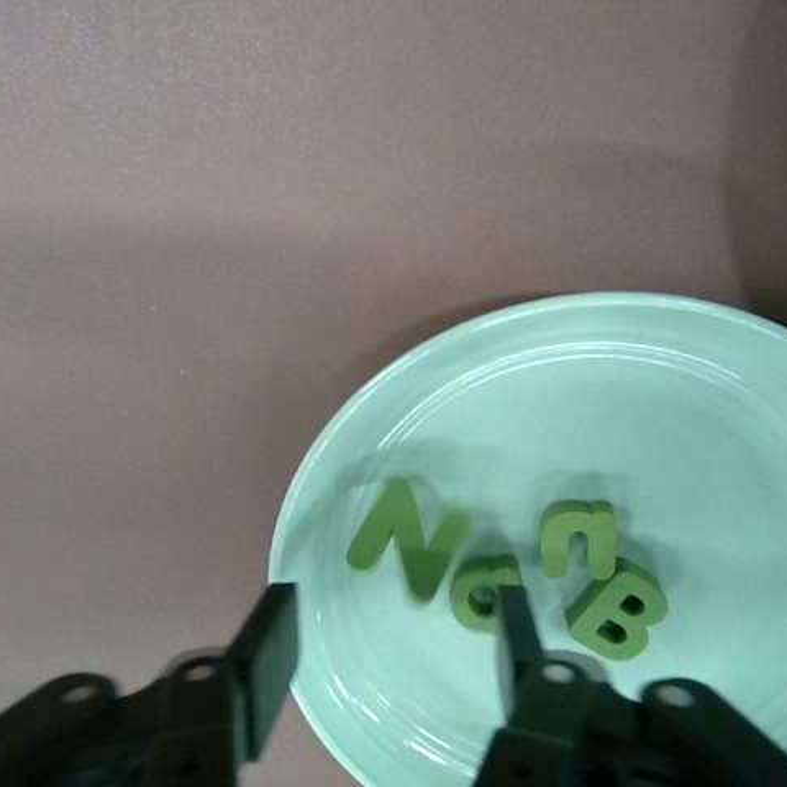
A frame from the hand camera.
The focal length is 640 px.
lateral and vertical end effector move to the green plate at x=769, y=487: Right 11 cm, then up 3 cm
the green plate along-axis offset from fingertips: 3 cm
